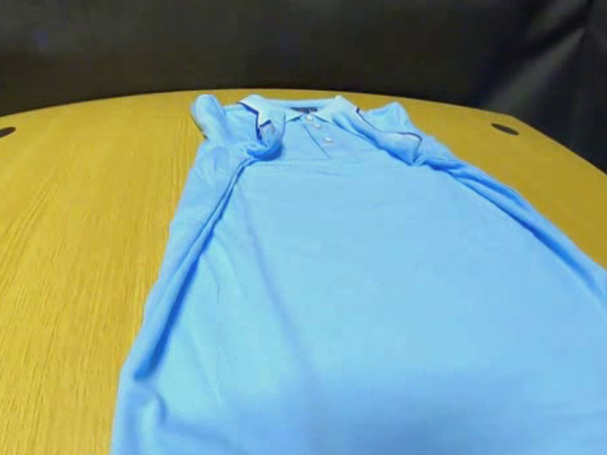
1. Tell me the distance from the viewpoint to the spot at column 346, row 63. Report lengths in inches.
About 27.3 inches.
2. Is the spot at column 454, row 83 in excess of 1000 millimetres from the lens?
No.
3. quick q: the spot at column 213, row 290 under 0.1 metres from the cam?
No.
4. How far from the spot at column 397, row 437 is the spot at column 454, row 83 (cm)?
It comes to 76.5 centimetres.
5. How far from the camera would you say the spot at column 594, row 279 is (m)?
Looks like 0.273 metres.
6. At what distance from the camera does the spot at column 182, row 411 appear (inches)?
Around 6.3 inches.
